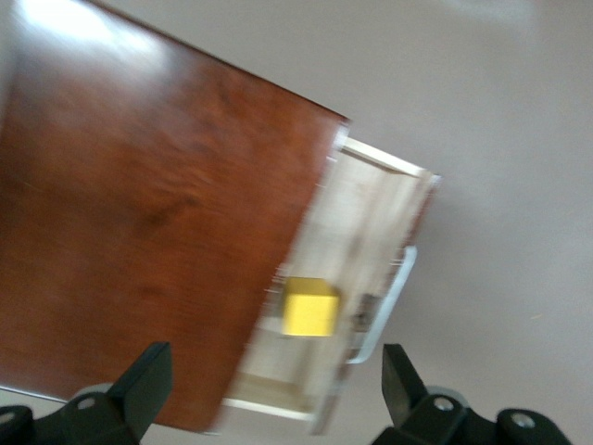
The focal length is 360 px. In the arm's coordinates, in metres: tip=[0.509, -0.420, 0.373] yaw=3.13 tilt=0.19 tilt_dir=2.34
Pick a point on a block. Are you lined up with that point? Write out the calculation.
Block: pixel (309, 308)
Spot straight below the gripper: (262, 255)
Error right in the picture ≈ 0.050 m
Error up in the picture ≈ -0.075 m
Picture right, in the arm's axes = (cos(yaw), sin(yaw)) = (cos(3.13), sin(3.13)) = (-1.000, 0.012)
Picture up, in the arm's axes = (-sin(yaw), cos(yaw)) = (-0.012, -1.000)
Move = error right × picture right + error up × picture up = 0.050 × (-1.000, 0.012) + (-0.075) × (-0.012, -1.000) = (-0.049, 0.076) m
Goal = tip + move = (0.509, -0.420) + (-0.049, 0.076) = (0.460, -0.344) m
Distance to move = √((-0.049)² + 0.076²) = 0.090 m
Lined up (within 0.02 m)? 0.090 ≥ 0.02, so no
